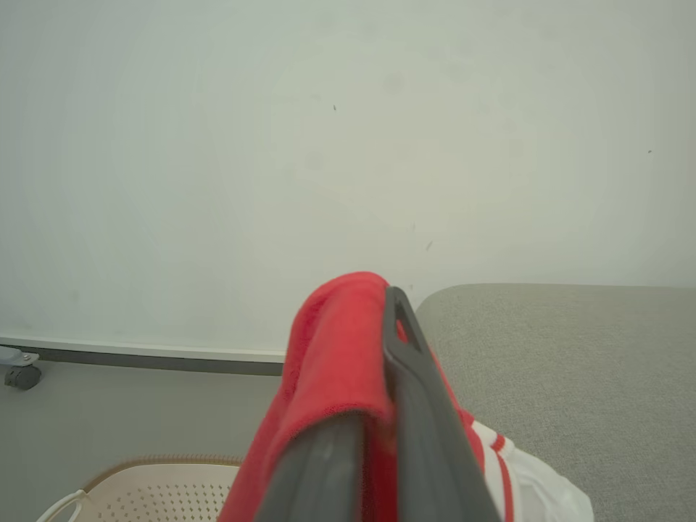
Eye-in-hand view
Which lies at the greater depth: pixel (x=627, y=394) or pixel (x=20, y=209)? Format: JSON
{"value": "pixel (x=20, y=209)"}
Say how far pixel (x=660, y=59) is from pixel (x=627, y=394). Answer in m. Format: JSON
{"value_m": 0.550}
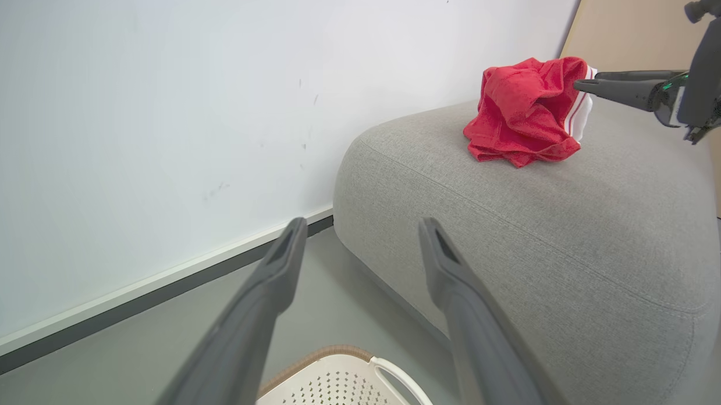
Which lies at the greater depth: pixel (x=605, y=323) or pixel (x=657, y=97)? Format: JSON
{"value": "pixel (x=605, y=323)"}
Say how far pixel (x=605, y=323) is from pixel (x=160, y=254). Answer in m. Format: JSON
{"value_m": 0.654}
